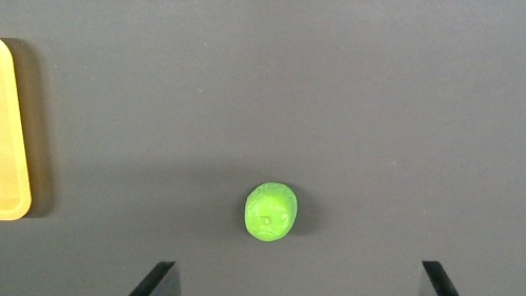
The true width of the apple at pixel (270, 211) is 3 inches.
